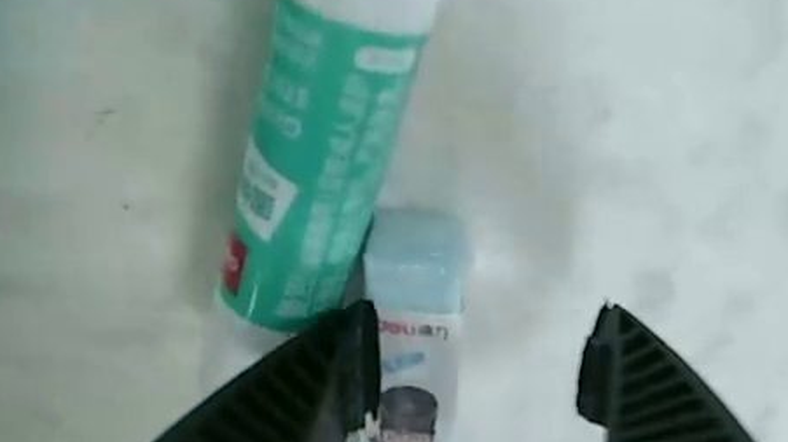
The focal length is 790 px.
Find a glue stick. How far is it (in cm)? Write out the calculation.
Pixel: (325, 182)
Edges: (250, 132), (390, 161)
Apparent size = sqrt((390 - 250)^2 + (161 - 132)^2) = 143 px
Physical size: about 2.2 cm
Depth = focal length * physical size / apparent size = 790 * 2.2 / 143 = 12.2 cm
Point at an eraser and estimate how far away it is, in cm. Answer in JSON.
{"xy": [406, 409], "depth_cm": 13.4}
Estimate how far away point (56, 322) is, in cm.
15.3
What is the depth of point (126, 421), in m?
0.165
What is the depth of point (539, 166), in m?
0.134
